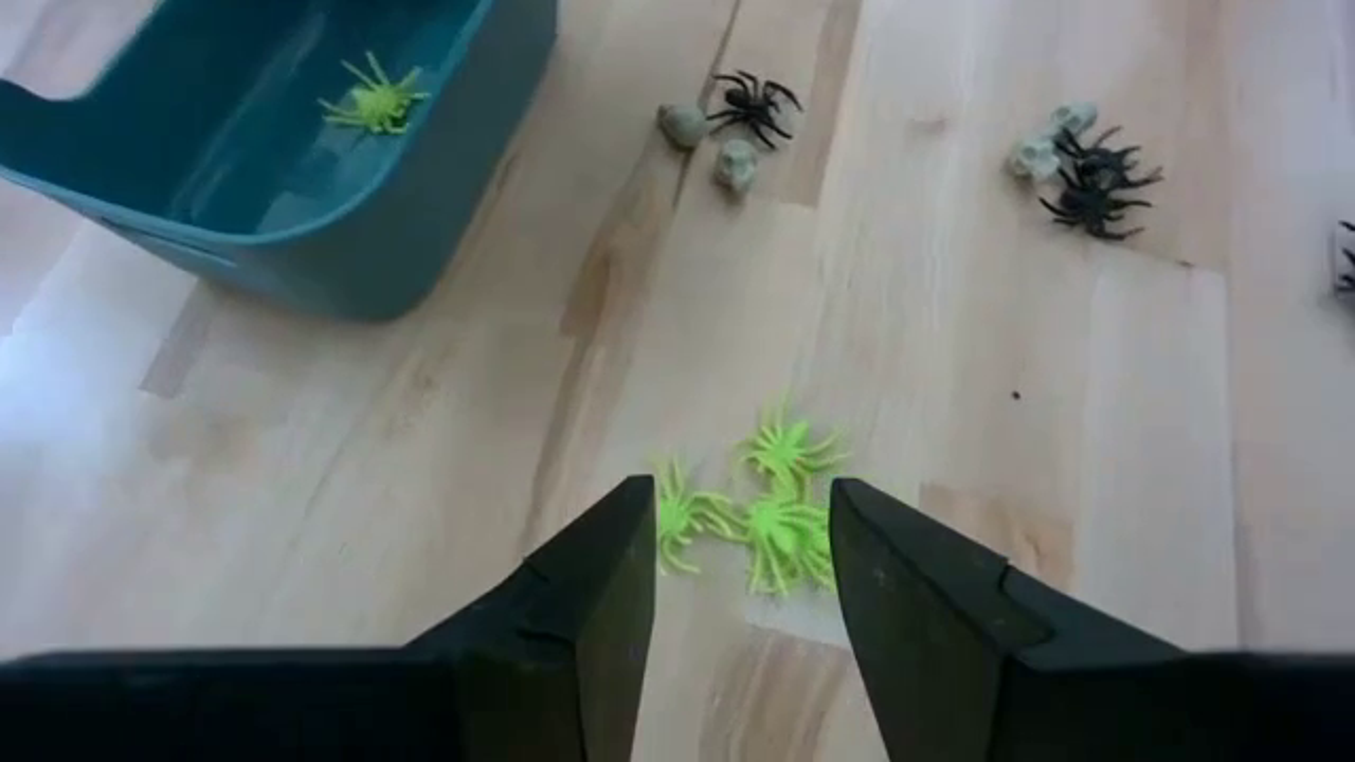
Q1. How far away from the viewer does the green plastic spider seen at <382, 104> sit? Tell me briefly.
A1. Close to 22.0 cm.

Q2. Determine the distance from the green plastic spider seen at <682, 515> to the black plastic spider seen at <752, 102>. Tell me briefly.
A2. Around 13.9 cm, point to point.

